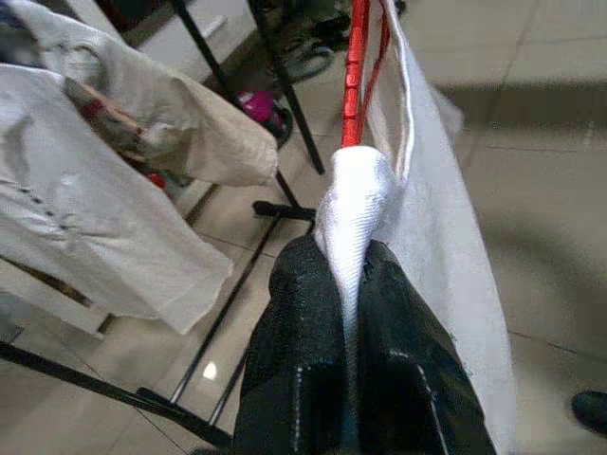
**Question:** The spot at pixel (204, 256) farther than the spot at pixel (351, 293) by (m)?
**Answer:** 0.695 m

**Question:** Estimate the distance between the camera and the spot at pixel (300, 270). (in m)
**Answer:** 0.071 m

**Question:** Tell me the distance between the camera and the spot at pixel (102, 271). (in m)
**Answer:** 0.697 m

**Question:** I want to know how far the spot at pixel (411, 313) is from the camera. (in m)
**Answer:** 0.064 m

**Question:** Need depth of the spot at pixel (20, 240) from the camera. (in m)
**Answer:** 0.635 m

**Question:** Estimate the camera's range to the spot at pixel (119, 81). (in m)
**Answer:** 0.563 m

